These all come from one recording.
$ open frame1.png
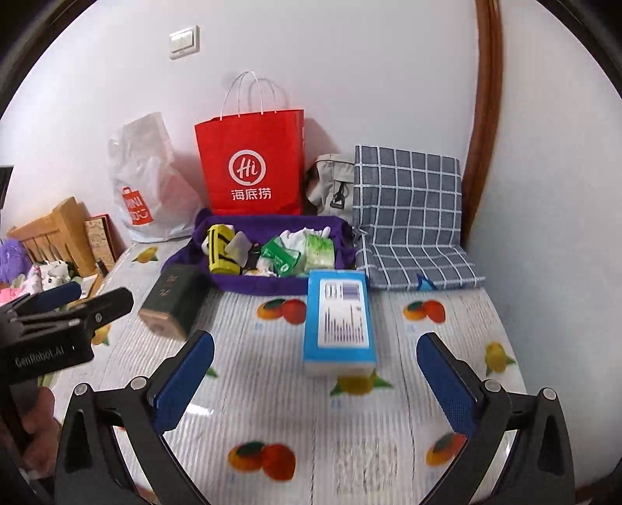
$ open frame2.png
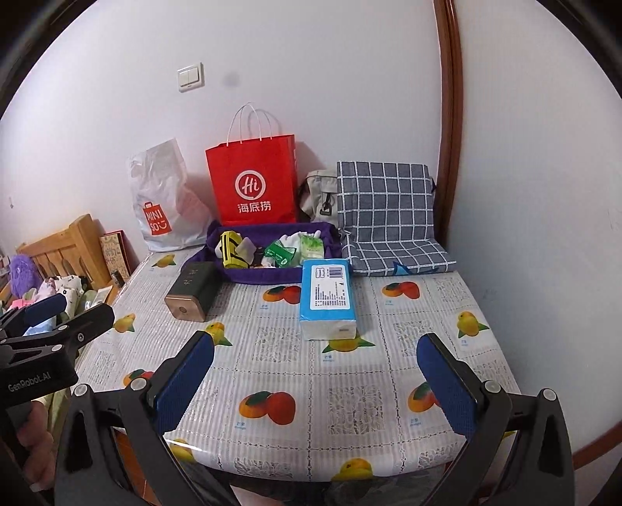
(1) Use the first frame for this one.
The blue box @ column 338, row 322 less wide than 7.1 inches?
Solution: Yes.
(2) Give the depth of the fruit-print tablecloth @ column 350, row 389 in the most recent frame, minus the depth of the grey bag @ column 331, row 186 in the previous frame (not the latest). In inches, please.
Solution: -8.5
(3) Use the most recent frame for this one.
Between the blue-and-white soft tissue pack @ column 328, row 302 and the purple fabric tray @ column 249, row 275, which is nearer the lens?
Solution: blue-and-white soft tissue pack
